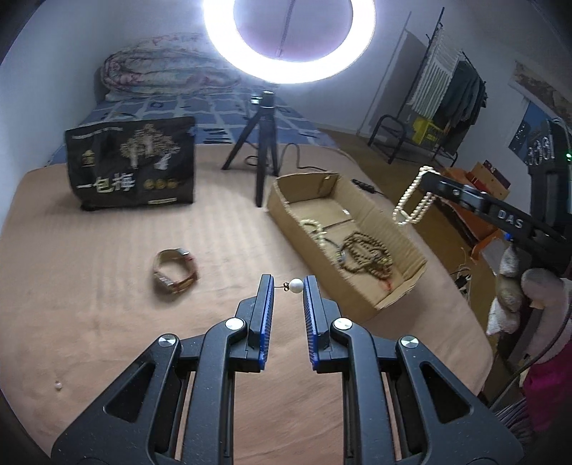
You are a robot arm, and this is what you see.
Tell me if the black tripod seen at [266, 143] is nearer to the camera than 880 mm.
Yes.
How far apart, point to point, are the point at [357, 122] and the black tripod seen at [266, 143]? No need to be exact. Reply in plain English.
The distance of the point at [357, 122] from the black tripod seen at [266, 143] is about 2008 mm.
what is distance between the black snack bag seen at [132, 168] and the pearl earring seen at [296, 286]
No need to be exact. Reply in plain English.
The distance from the black snack bag seen at [132, 168] to the pearl earring seen at [296, 286] is 317 mm.
